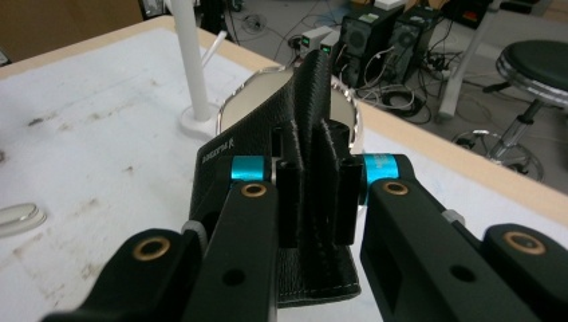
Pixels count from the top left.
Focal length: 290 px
(1) So how far away from us is pixel <127, 219> in this picture?
Solution: 283 millimeters
(2) What is the depth value of pixel <436, 266>?
Solution: 50 millimeters
(3) Okay, pixel <286, 125> versus pixel <141, 146>: which one's closer to the camera?
Solution: pixel <286, 125>
(4) Of pixel <387, 164> and pixel <160, 124>, which has the smaller depth?
Solution: pixel <387, 164>
(5) Please give distance of pixel <436, 266> from pixel <110, 156>.
Solution: 370 millimeters
